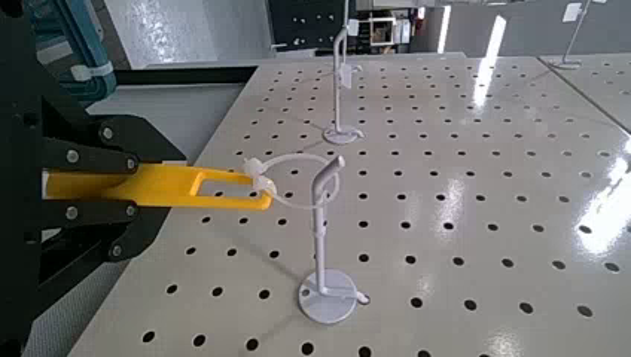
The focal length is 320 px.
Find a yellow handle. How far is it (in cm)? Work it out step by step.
Pixel: (162, 186)
Edge pixels: (158, 206), (160, 164)
Span in the image = sqrt((160 - 158)^2 + (206 - 164)^2) = 42 px
Real span ≈ 1.6 cm
Depth = focal length * real span / span in the image = 320 * 1.6 / 42 = 12.2 cm
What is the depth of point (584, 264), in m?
0.19
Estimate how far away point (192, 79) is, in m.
0.52
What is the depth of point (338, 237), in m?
0.22
